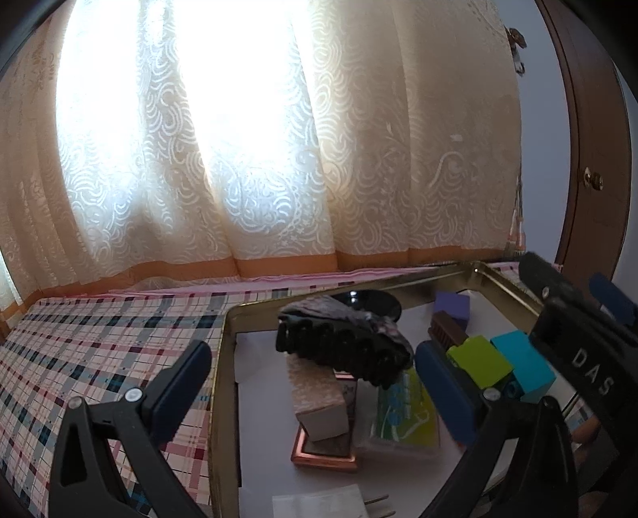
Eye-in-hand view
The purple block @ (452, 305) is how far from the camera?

21.8 cm.

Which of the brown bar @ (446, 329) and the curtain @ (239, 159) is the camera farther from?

The curtain.

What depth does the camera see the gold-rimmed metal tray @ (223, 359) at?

15.9 cm.

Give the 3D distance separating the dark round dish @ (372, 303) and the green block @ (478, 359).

8.1 cm.

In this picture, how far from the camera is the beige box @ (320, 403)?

10.5 cm.

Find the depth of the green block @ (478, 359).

12.0 cm.

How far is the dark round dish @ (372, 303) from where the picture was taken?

13.2 cm.

